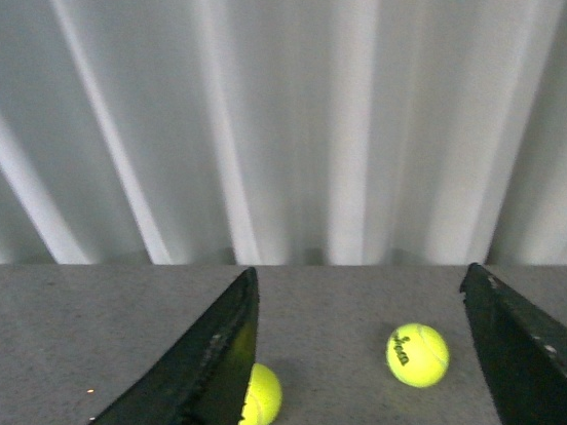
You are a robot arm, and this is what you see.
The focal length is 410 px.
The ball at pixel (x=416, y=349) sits 454 mm from the camera.
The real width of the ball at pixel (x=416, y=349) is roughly 69 mm.
